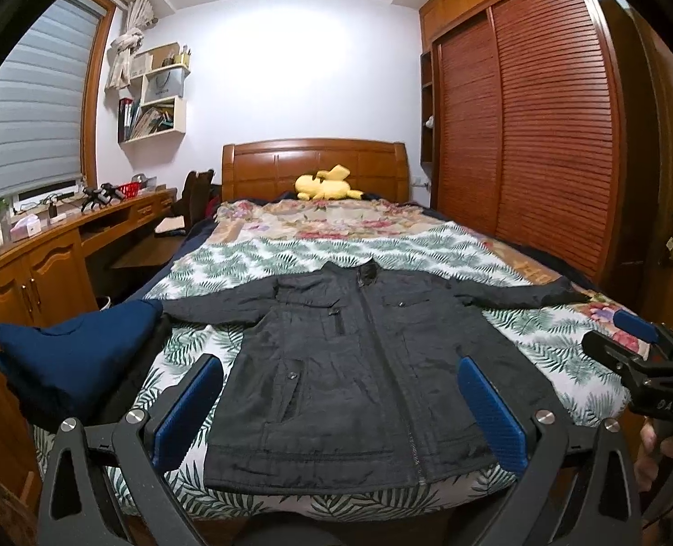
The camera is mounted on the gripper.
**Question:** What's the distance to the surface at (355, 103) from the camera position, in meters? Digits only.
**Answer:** 1.898

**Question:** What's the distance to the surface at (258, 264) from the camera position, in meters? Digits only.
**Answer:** 0.867

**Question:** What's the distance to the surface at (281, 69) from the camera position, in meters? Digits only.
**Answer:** 1.716

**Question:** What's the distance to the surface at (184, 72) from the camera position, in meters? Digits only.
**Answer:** 1.470

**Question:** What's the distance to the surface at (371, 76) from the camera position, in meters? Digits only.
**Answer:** 1.827

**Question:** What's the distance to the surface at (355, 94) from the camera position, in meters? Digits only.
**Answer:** 1.873

